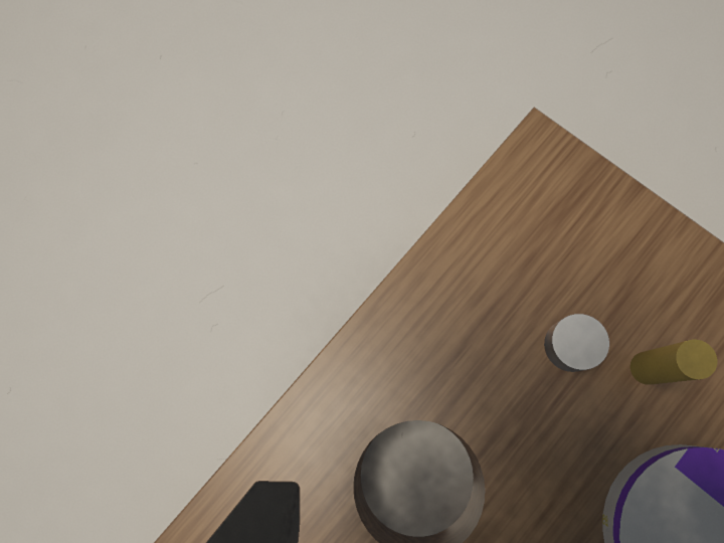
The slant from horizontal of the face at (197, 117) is 0°.
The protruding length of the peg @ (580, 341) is 0.009 meters.
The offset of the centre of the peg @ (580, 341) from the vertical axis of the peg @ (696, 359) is 0.019 meters.
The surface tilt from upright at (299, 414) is 90°.
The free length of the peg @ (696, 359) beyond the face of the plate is 0.027 meters.
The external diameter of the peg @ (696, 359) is 0.008 meters.
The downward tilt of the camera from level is 77°.
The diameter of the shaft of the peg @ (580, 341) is 0.013 meters.
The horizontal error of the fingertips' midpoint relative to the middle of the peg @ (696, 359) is 0.048 meters.
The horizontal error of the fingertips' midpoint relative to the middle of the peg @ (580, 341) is 0.038 meters.
